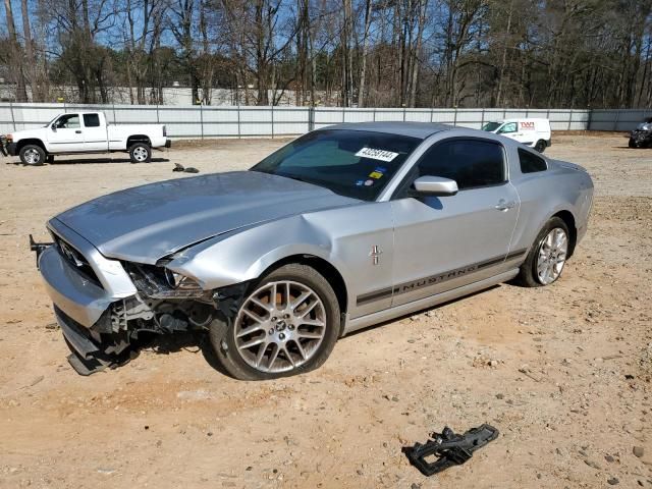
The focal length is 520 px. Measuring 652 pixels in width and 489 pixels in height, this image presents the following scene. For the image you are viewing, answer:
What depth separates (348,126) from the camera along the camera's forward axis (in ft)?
15.2

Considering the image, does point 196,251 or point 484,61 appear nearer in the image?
point 196,251

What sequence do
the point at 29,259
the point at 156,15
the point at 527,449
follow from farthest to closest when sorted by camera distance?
1. the point at 156,15
2. the point at 29,259
3. the point at 527,449

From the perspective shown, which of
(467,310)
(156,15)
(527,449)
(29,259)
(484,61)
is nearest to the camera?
(527,449)

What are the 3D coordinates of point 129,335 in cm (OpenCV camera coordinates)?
(-110, 51, 293)

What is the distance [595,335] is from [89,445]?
371 cm

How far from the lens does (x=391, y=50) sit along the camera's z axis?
4744 centimetres

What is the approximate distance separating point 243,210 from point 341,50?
45652 mm

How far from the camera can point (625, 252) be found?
261 inches

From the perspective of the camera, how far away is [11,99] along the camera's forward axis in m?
35.5

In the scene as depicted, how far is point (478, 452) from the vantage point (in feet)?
8.90

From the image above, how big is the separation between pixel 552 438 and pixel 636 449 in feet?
1.37

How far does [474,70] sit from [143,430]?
5727 centimetres

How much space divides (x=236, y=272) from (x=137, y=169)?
13.7 meters

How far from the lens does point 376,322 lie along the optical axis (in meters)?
3.74

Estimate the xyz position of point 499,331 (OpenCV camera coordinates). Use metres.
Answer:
(1.40, 0.70, 4.23)

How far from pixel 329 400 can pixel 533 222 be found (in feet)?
8.85

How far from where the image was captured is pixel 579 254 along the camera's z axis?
21.5 ft

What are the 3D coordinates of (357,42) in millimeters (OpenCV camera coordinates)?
(2638, -17167, 44531)

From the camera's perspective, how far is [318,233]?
323 centimetres

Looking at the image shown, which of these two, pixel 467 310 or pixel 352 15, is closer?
pixel 467 310

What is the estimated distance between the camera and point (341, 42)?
44.2 metres

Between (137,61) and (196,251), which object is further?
(137,61)
